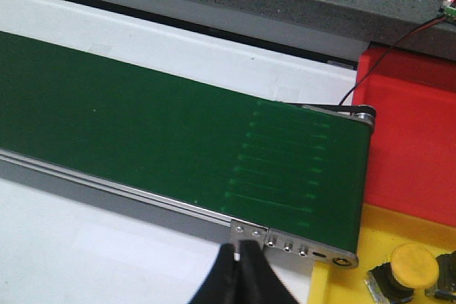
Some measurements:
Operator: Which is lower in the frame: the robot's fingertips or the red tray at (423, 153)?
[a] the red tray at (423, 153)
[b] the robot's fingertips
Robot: [b] the robot's fingertips
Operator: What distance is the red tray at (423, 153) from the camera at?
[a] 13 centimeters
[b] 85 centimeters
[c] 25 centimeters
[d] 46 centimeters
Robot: [d] 46 centimeters
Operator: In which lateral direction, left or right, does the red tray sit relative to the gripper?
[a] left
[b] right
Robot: [b] right
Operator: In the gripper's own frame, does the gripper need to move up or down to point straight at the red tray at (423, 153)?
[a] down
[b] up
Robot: [a] down
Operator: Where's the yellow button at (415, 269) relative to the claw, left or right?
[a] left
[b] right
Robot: [b] right
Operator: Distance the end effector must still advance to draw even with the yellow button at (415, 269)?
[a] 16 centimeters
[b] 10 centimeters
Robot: [a] 16 centimeters
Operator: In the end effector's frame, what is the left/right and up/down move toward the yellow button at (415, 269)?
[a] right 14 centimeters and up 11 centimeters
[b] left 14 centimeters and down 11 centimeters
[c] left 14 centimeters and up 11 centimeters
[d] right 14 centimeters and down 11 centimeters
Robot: [d] right 14 centimeters and down 11 centimeters
